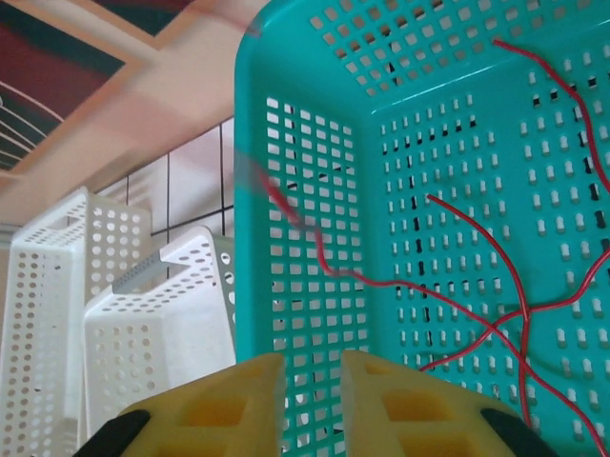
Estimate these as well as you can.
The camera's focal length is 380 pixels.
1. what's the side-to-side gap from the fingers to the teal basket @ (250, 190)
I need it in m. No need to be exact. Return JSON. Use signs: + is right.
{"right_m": -0.03}
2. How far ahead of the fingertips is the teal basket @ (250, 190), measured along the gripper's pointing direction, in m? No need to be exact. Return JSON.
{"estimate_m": 0.14}
